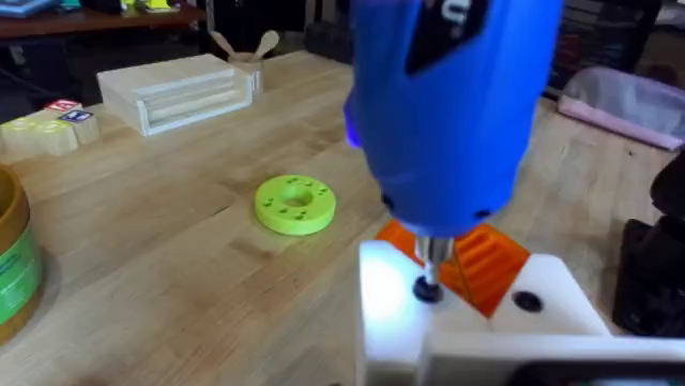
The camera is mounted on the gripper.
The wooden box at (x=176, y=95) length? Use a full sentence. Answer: Based on the photo, the length of the wooden box at (x=176, y=95) is estimated at 22.1 cm.
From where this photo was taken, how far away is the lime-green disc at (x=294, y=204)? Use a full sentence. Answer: The distance between the lens and the lime-green disc at (x=294, y=204) is 45.0 cm.
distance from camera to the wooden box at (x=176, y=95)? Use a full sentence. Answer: The photo places the wooden box at (x=176, y=95) at a depth of 57.1 cm.
